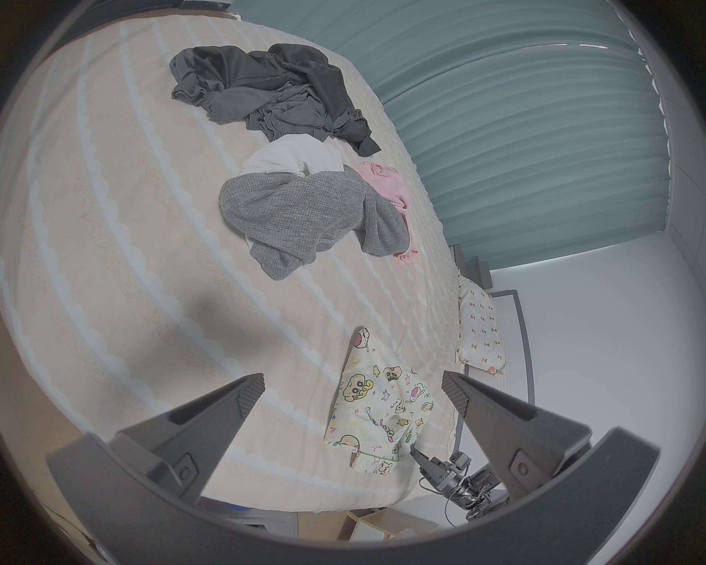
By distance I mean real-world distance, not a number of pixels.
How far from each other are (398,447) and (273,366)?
0.342 metres

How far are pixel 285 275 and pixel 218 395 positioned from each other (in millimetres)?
185

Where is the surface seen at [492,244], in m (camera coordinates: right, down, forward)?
(1.244, -0.344, 1.447)

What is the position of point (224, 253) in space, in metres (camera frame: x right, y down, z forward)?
(-0.143, -0.032, 0.187)

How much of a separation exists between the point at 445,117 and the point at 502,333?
4.970ft

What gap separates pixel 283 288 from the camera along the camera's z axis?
0.794 feet

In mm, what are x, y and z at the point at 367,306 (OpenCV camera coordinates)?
(28, 46, 372)

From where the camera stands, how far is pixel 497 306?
4.275ft

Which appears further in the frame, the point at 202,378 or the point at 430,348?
the point at 430,348

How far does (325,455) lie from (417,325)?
1.389 ft

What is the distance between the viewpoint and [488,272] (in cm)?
155.4

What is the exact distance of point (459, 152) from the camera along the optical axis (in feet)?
3.353

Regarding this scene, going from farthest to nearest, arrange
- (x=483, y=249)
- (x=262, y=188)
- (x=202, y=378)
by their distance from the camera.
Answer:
(x=483, y=249) > (x=262, y=188) > (x=202, y=378)

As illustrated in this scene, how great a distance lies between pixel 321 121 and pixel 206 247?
32.8cm

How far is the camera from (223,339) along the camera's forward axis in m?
0.169

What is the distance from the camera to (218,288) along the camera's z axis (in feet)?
0.578

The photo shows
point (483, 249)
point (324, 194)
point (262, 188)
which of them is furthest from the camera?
point (483, 249)

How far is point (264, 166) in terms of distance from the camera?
0.611 ft

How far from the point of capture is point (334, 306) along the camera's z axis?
0.307m

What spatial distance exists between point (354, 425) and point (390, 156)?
0.854 m

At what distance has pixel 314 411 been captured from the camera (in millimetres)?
234

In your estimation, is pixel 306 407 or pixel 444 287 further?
pixel 444 287

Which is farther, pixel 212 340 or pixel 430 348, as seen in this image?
pixel 430 348
